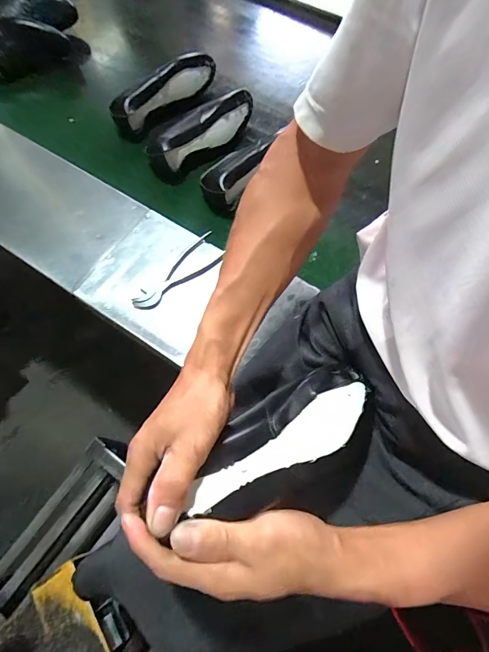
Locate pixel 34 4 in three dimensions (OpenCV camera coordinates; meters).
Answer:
(-0.510, -0.778, 0.899)

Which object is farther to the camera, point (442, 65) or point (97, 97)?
point (97, 97)

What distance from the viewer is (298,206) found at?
0.347 m

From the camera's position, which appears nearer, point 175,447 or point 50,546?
point 175,447

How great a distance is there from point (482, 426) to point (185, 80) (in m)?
0.865

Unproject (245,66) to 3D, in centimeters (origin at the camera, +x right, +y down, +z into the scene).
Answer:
(0.2, -65.5, 93.6)

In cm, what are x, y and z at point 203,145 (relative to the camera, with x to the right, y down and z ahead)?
(-8.6, -37.8, 77.6)

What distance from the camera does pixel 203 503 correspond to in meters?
0.288

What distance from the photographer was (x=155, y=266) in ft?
2.212

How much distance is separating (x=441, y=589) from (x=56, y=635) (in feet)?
2.668

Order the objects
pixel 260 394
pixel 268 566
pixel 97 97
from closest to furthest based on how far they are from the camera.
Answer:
pixel 268 566, pixel 260 394, pixel 97 97

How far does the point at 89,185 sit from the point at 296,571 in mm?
755

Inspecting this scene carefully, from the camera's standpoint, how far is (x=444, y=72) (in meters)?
0.210

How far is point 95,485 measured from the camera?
96.5 cm

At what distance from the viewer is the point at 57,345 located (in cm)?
124.9

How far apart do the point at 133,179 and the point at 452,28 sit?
674 millimetres

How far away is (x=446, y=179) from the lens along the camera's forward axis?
238 millimetres

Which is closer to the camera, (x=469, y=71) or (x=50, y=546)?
(x=469, y=71)

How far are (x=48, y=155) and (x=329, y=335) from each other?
714 mm

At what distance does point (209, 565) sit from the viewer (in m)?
0.267

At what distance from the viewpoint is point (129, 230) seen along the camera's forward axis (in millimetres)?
708

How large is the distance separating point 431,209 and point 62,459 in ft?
4.710

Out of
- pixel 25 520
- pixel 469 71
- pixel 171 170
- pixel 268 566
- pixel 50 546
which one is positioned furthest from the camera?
pixel 25 520
